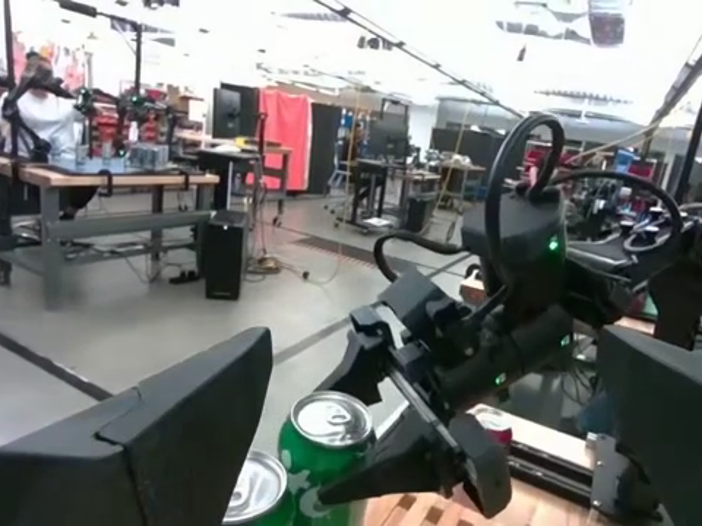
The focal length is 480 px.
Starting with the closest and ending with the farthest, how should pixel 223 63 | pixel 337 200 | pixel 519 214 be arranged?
pixel 519 214, pixel 223 63, pixel 337 200

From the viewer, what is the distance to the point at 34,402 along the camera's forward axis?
221.7cm

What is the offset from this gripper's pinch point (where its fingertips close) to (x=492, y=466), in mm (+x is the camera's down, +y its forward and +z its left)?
(92, 143, -57)

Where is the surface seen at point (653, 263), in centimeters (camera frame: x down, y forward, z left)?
(0.1, 41.1, -27.9)

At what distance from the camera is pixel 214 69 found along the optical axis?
213.77 inches

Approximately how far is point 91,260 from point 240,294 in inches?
39.76

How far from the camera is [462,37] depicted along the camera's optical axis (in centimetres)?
507.3

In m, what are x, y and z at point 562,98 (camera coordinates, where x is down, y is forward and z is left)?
(-1.793, 4.951, -2.300)

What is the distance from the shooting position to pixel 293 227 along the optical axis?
578.7cm

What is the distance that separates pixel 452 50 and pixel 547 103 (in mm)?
1198

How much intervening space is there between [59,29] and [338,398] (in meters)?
4.616

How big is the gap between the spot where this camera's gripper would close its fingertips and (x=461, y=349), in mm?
202

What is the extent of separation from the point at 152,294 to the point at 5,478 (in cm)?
373.8

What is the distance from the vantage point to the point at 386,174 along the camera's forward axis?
18.996ft

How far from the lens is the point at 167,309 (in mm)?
3327

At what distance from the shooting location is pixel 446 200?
5.842m

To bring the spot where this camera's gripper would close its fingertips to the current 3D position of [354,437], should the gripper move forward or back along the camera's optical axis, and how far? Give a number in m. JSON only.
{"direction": "forward", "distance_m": 0.188}

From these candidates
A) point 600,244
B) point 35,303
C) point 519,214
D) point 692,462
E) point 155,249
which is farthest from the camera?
point 155,249

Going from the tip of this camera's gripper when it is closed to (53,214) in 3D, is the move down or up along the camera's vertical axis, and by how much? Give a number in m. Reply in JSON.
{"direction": "up", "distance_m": 0.315}

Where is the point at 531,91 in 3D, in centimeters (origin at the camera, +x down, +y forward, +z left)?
(-189.5, 504.9, -199.2)

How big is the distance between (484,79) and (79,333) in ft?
14.895

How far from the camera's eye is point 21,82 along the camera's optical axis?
3227 millimetres

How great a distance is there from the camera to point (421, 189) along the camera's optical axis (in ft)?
18.935

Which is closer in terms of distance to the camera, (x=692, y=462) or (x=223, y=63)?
(x=692, y=462)

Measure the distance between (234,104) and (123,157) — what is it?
1.333 metres

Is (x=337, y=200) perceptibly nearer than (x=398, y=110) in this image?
No

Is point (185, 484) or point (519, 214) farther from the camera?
point (519, 214)
